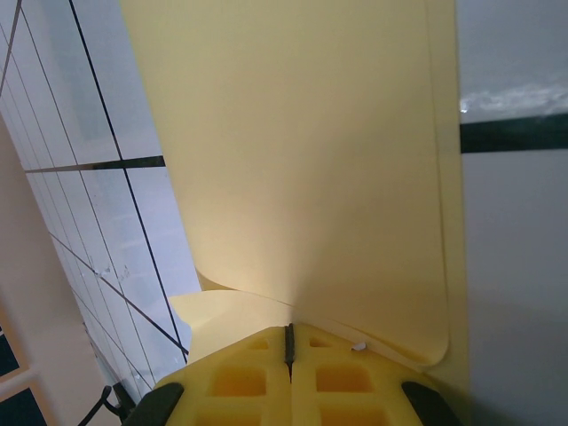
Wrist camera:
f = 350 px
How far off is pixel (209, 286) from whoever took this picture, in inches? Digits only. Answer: 5.0
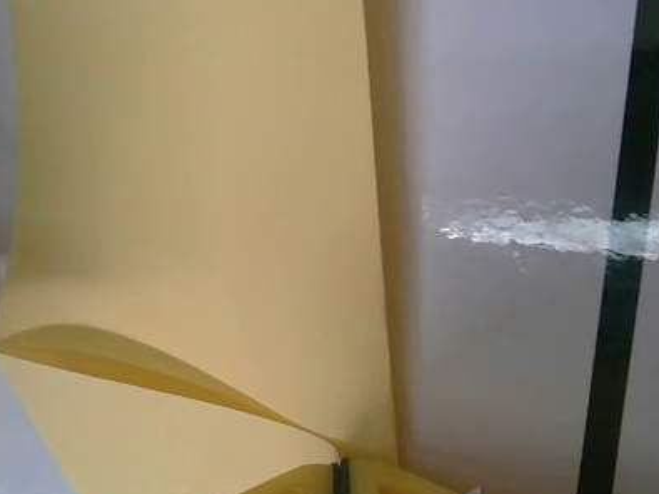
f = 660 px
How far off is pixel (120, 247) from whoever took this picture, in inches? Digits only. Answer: 4.9
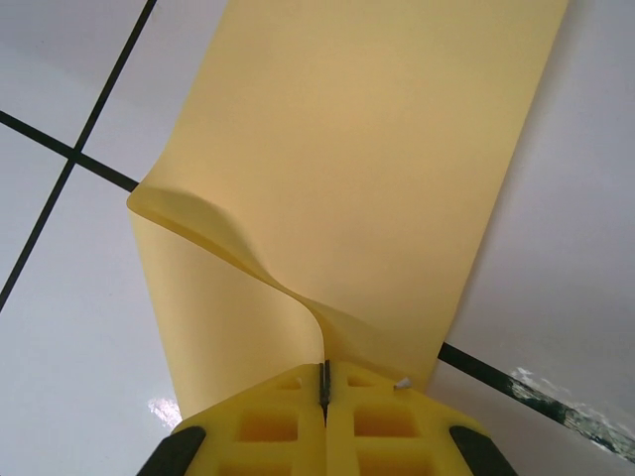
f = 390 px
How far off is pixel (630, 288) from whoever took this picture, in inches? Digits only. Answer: 3.2
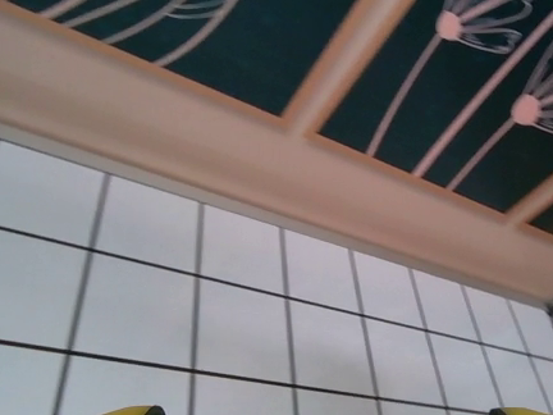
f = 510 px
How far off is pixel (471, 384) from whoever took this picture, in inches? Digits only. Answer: 23.1
